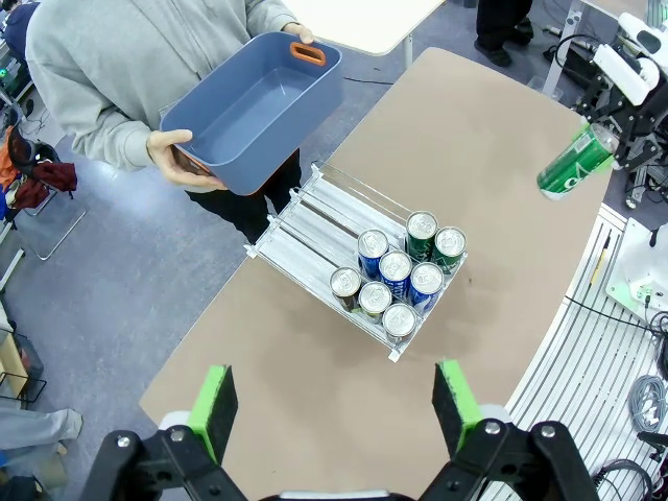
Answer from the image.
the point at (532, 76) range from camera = 196.3 cm
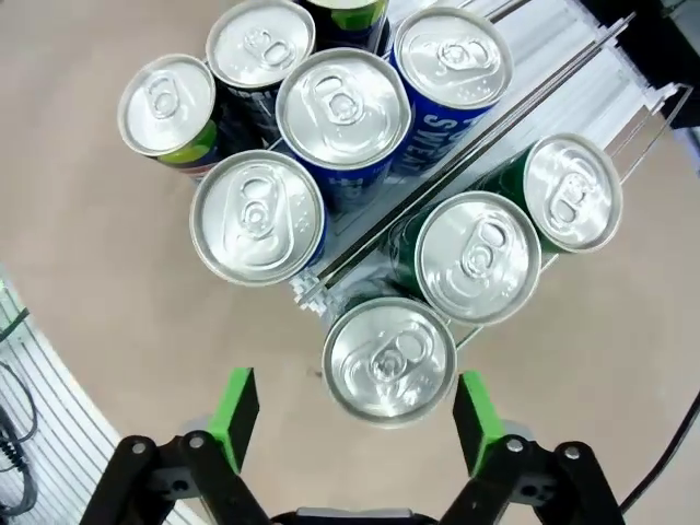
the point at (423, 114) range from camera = 15.6 cm
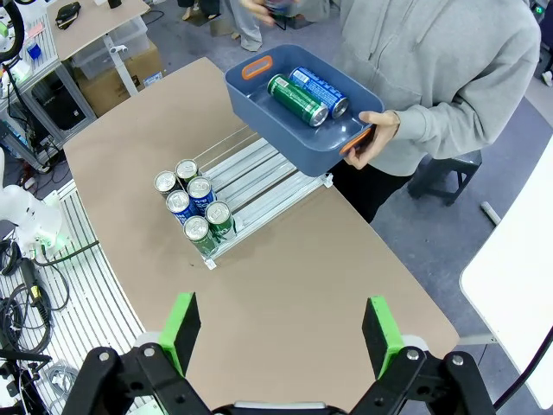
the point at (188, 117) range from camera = 89.3 cm
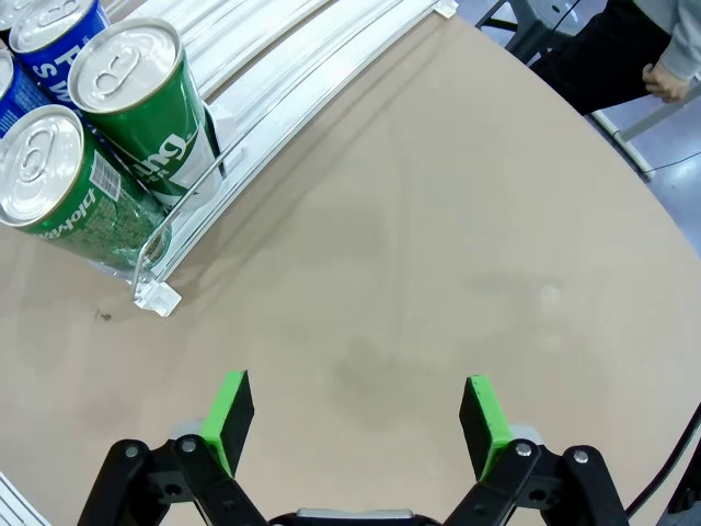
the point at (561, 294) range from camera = 29.4 cm
